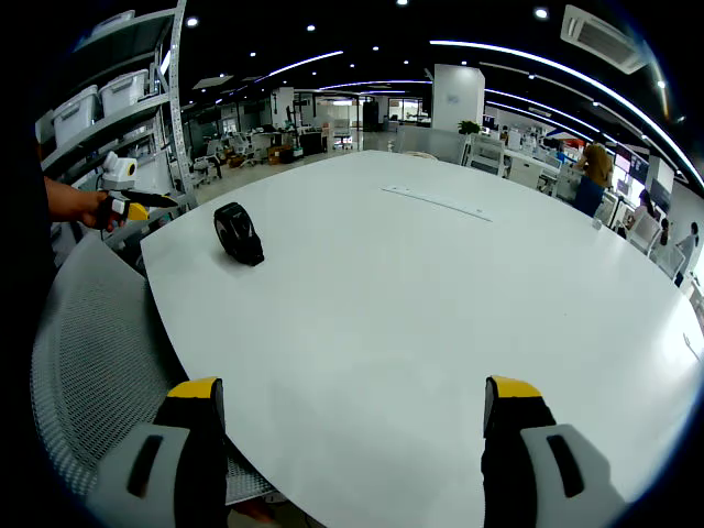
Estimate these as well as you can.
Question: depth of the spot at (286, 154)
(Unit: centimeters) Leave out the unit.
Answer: 422.9

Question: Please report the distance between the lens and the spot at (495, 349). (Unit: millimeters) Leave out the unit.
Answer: 213

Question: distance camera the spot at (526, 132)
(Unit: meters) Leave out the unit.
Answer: 3.677

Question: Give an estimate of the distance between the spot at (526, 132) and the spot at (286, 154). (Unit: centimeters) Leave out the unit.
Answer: 561.3

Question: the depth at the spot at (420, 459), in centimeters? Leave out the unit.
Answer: 13.6

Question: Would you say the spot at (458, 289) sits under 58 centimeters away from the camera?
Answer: yes

